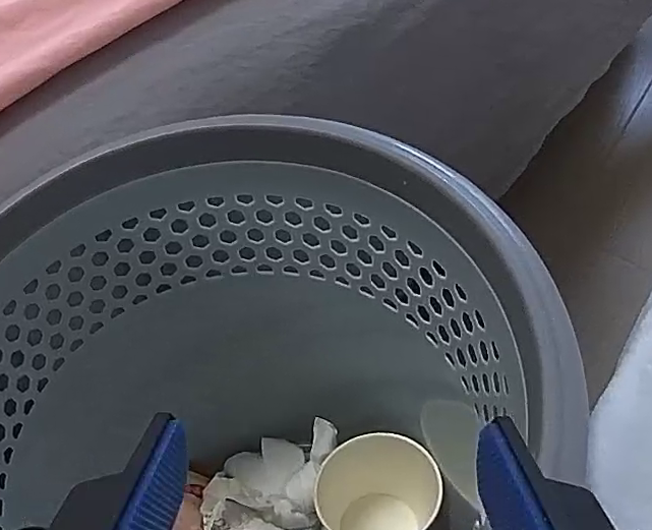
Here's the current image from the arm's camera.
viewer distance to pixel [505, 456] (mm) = 103
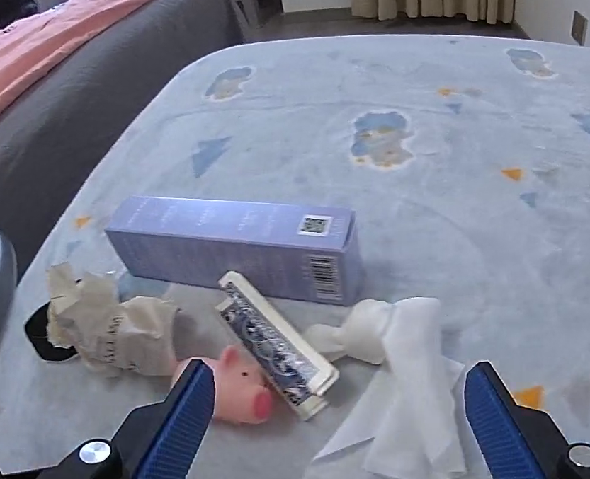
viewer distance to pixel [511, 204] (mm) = 265
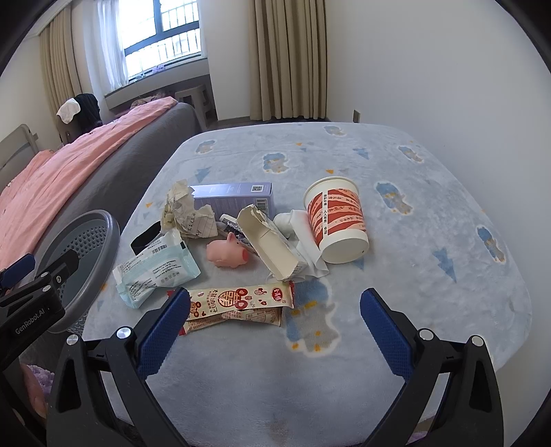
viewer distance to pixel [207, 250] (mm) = 227
